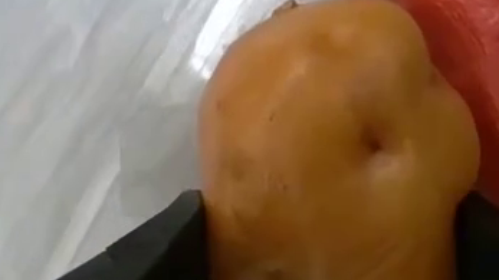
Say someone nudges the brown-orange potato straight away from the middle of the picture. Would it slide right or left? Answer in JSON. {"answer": "right"}
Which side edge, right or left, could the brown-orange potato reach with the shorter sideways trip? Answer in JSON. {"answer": "right"}
